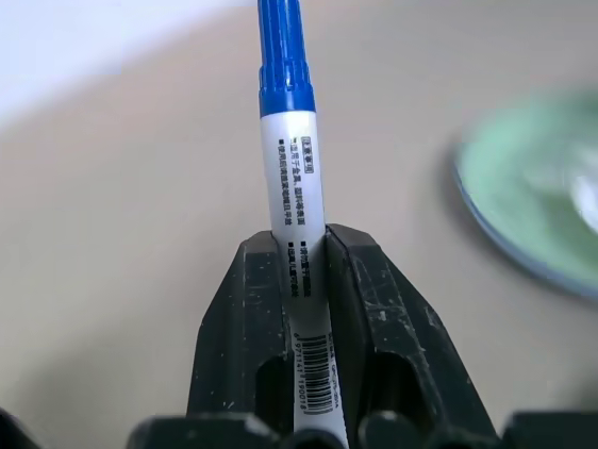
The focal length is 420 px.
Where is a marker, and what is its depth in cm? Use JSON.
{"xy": [286, 95], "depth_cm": 9.1}
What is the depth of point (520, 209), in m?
0.26
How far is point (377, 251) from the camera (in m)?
0.08
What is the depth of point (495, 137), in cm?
30.0
